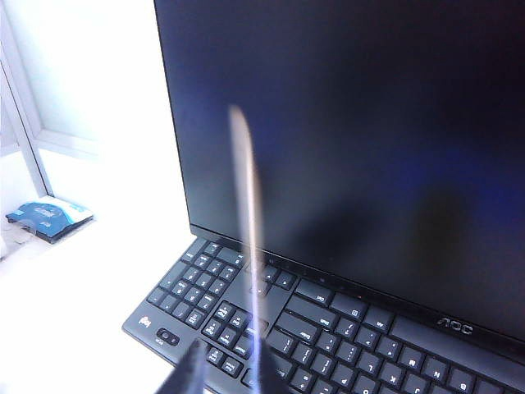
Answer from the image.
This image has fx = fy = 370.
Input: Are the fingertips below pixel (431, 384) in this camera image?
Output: No.
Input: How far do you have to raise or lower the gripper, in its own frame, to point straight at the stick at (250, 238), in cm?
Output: It's 15.6 centimeters down.
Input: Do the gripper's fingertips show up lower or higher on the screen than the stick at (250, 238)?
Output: The gripper's fingertips are lower in the camera image.
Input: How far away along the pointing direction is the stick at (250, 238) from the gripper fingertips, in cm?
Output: Estimated 24.1 centimeters.
